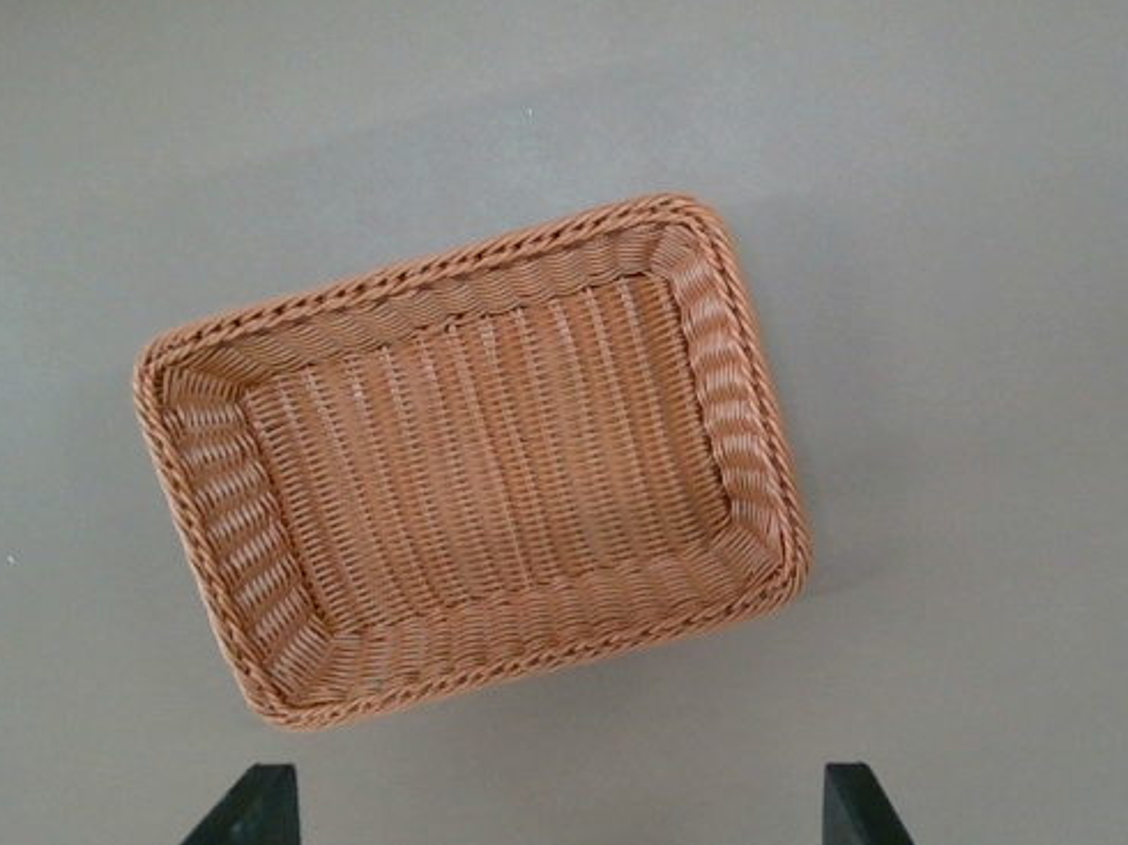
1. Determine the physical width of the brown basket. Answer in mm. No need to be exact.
240mm
